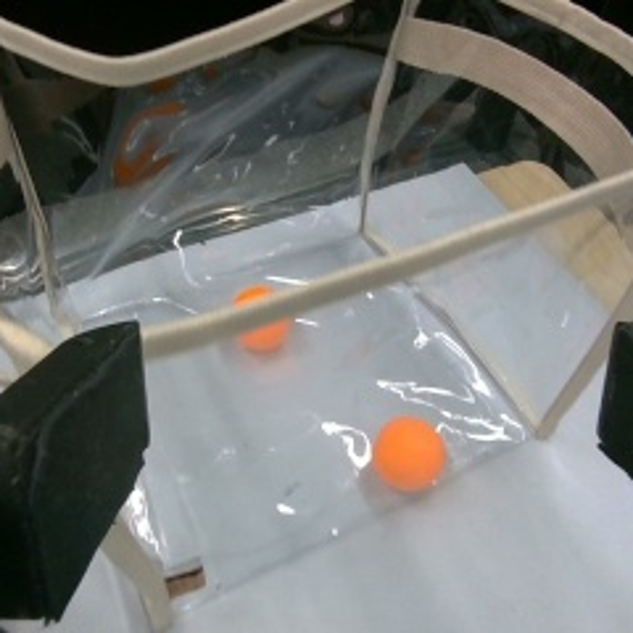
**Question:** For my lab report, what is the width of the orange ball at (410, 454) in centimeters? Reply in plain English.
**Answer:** 4.0 cm wide.

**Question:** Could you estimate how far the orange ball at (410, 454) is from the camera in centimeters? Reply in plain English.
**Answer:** The orange ball at (410, 454) sits about 32.1 cm away.

